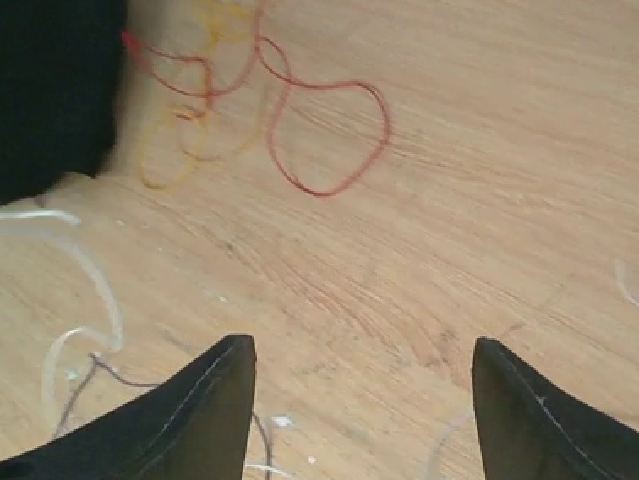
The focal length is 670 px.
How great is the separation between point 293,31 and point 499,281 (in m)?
0.28

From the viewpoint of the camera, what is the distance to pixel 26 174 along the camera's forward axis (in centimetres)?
61.9

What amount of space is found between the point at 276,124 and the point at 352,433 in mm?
251

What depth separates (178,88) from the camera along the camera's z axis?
592mm

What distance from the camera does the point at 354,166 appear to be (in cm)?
49.2

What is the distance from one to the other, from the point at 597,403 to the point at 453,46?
0.27m

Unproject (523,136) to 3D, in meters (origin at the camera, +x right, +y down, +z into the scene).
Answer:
(0.136, -0.071, 0.440)

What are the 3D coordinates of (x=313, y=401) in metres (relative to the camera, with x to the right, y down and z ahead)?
(-0.007, 0.111, 0.451)

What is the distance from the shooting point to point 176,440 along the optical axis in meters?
0.09

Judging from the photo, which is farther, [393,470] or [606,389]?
[393,470]

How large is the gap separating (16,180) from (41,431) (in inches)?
9.08

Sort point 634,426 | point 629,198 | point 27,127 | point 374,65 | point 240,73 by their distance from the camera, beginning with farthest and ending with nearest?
point 27,127
point 240,73
point 374,65
point 629,198
point 634,426

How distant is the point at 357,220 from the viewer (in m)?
0.48

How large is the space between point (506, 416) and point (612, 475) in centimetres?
4.2

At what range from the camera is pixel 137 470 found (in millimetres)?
75

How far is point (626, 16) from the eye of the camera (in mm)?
432

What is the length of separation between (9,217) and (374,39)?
38.0 cm

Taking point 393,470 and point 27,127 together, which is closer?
point 393,470

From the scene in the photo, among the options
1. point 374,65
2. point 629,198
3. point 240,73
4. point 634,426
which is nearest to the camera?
point 634,426

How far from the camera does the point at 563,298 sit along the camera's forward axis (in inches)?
15.65

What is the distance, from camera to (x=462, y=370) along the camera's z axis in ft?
1.35

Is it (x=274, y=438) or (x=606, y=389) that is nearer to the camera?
(x=606, y=389)

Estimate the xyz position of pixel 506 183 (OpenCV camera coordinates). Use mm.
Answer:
(123, -39, 436)
